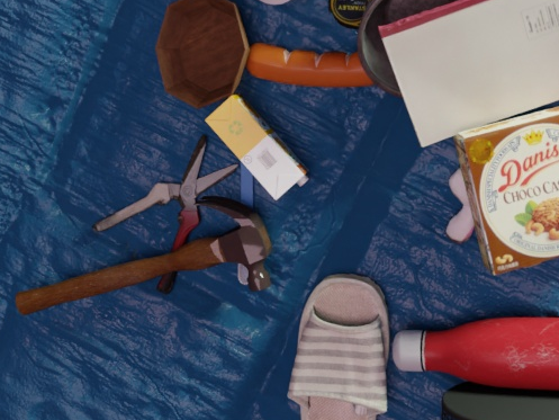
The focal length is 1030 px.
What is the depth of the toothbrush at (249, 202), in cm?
117.2
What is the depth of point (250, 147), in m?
1.11
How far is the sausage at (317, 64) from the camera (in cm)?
111.7
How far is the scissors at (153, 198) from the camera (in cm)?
119.5
